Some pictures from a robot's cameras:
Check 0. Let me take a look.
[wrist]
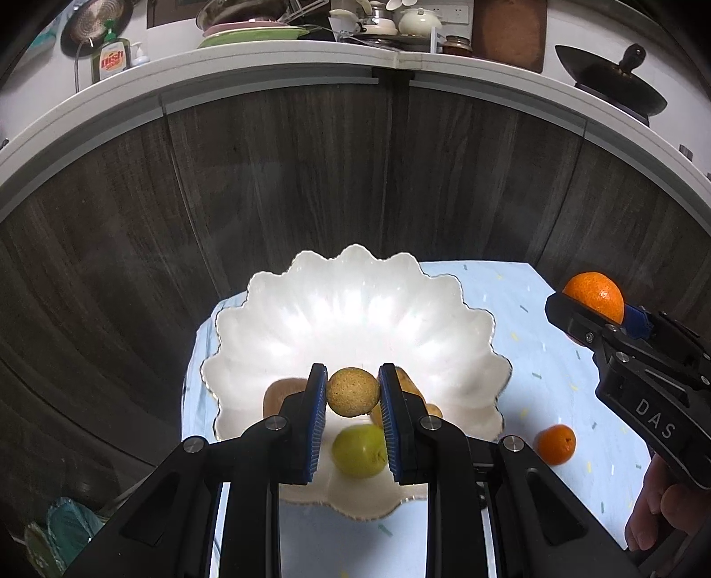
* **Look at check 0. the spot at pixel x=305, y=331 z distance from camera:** 31 cm
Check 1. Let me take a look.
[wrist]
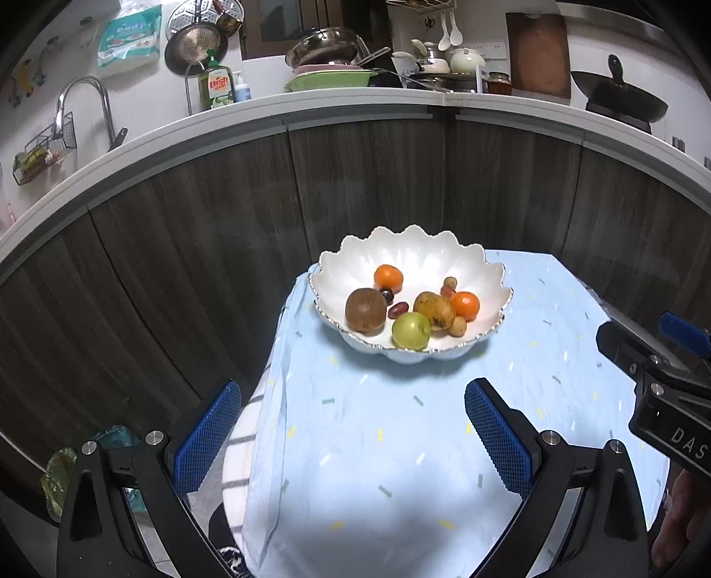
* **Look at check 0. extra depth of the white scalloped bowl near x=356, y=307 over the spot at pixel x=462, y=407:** 10 cm
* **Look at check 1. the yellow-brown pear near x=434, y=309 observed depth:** 33 cm
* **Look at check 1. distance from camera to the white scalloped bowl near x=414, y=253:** 47 cm
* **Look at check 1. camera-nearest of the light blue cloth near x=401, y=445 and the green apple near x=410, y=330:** the light blue cloth
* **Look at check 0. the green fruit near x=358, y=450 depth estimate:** 18 cm
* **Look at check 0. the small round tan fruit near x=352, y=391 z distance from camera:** 10 cm
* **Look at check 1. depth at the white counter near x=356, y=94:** 45 cm
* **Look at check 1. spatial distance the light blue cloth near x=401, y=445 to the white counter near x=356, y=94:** 59 cm
